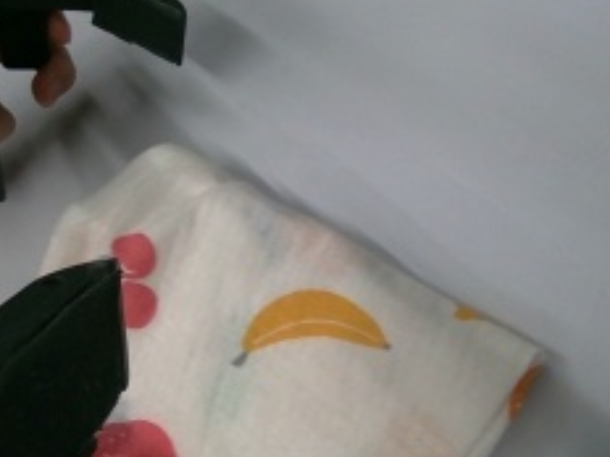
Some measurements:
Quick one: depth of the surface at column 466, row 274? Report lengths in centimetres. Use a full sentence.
In this image, the depth of the surface at column 466, row 274 is roughly 16.0 cm.
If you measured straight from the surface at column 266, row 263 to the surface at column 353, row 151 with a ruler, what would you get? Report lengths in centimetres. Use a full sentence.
Measured in 3D, the distance from the surface at column 266, row 263 to the surface at column 353, row 151 is 5.5 cm.
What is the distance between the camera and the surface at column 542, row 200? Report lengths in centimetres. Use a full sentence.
Looking through the camera, the surface at column 542, row 200 is about 16.0 cm away.
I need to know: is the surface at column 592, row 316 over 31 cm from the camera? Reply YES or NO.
NO
